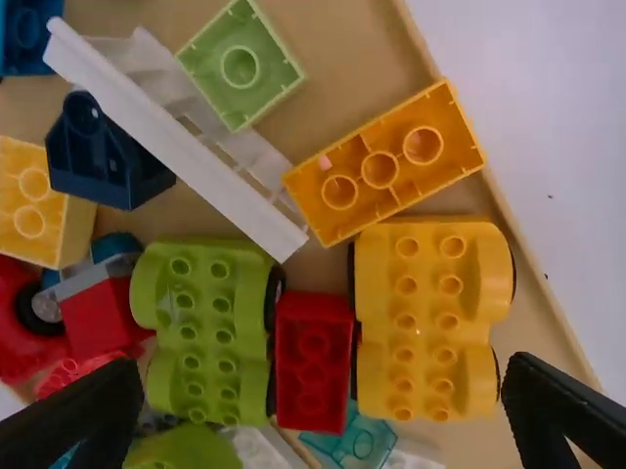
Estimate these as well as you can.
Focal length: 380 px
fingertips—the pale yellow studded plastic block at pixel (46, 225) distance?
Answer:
around 14.1 cm
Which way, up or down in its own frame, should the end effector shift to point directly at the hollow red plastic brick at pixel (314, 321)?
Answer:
down
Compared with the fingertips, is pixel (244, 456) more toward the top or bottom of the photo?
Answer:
bottom
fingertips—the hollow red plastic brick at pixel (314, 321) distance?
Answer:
around 6.1 cm
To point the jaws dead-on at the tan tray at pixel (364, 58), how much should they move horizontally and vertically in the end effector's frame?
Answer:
right by 1.6 cm / up by 7.1 cm
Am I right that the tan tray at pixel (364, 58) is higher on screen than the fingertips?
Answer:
yes
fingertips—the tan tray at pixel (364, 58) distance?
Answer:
around 11.3 cm
